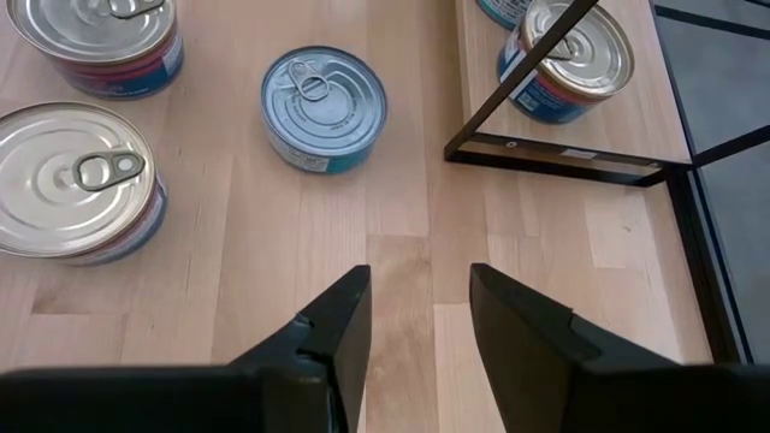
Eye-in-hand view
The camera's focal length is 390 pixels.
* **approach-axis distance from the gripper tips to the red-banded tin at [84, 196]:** 9.7 centimeters
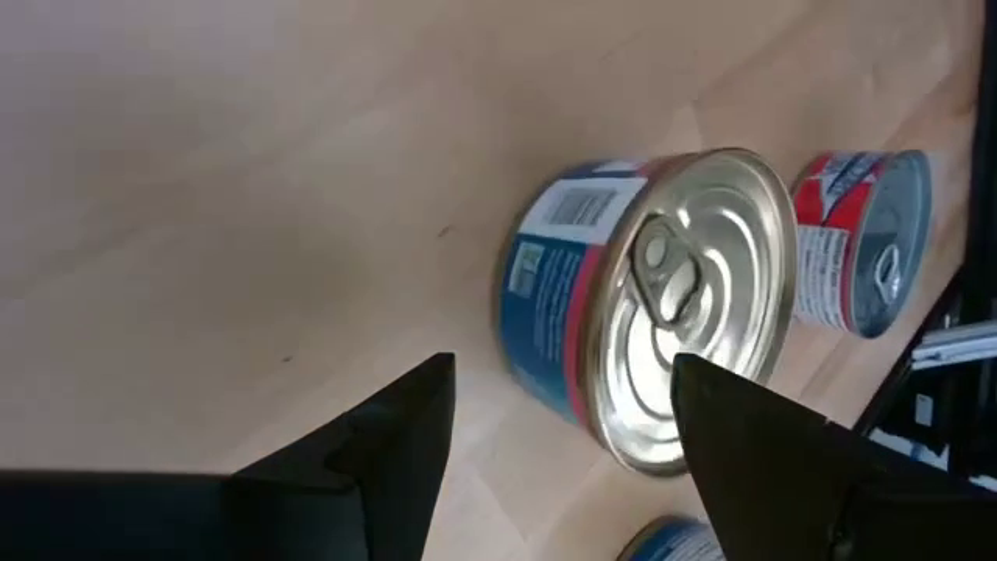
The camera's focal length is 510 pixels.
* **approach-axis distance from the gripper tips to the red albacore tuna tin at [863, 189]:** 11.2 centimeters
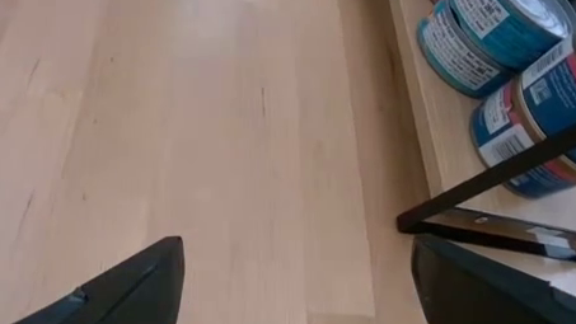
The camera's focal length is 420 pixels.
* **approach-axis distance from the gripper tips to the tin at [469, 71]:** 20.0 centimeters
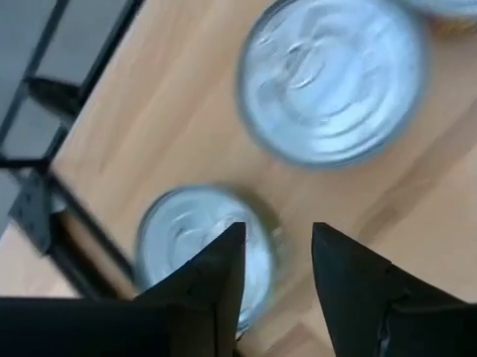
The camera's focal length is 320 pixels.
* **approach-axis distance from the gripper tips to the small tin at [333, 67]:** 5.7 centimeters
